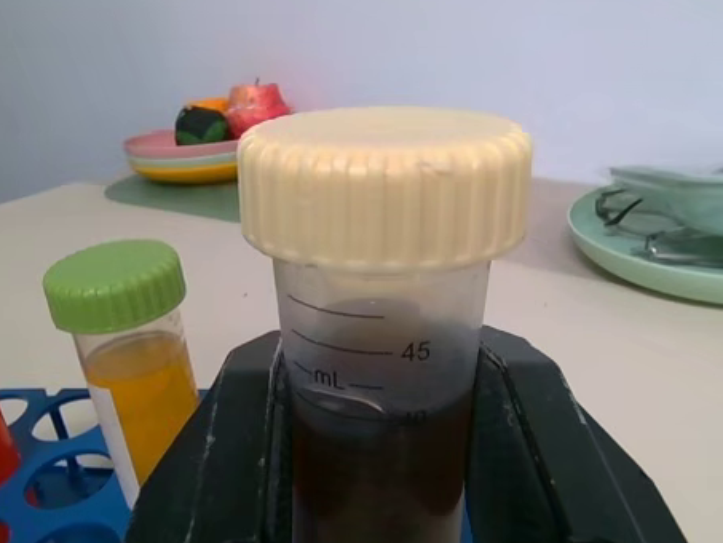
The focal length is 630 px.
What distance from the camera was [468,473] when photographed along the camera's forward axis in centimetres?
8.5

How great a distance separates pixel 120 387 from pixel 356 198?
0.111 m

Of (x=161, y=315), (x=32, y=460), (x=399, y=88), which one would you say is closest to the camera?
(x=161, y=315)

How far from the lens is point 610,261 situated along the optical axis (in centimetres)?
38.0

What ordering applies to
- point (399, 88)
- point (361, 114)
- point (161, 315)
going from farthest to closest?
point (399, 88), point (161, 315), point (361, 114)

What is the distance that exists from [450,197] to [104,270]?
10.8cm

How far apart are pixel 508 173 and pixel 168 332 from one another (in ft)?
0.354

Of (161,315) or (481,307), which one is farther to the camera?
(161,315)

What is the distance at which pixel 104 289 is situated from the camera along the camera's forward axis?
14.0cm

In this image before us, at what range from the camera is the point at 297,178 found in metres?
0.065

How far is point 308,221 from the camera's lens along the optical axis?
66 millimetres

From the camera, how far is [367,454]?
0.076 metres

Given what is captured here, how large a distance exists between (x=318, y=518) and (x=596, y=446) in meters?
0.037

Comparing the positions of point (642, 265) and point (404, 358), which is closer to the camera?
point (404, 358)

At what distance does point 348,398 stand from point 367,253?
1.9 centimetres

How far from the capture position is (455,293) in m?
0.072

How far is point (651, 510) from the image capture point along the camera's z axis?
6.2 cm

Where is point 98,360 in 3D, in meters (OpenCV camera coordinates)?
(-0.064, 0.021, 0.147)

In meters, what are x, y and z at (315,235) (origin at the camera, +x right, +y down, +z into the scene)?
(-0.005, -0.004, 0.066)

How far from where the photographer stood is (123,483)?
16.6 centimetres

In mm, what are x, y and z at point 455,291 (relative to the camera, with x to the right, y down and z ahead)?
(10, 2, 72)

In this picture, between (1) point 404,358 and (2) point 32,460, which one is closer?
(1) point 404,358
